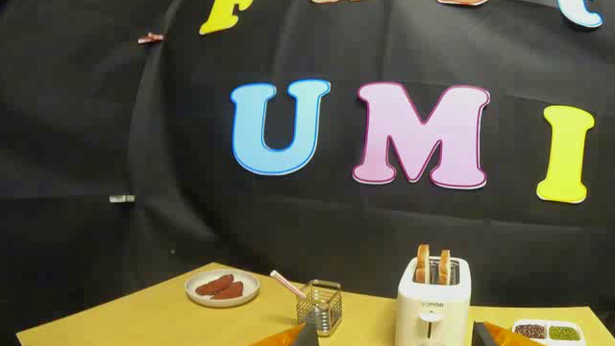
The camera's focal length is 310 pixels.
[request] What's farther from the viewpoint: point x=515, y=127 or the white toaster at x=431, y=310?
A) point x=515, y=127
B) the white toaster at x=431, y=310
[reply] A
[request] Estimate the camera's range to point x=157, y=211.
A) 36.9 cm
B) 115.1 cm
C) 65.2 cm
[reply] B
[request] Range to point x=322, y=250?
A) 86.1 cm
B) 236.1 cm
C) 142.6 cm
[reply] A
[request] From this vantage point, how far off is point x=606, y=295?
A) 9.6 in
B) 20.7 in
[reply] B
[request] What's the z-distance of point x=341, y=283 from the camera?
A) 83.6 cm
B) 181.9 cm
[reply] A
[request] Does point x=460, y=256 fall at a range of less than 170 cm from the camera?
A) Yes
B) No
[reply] A
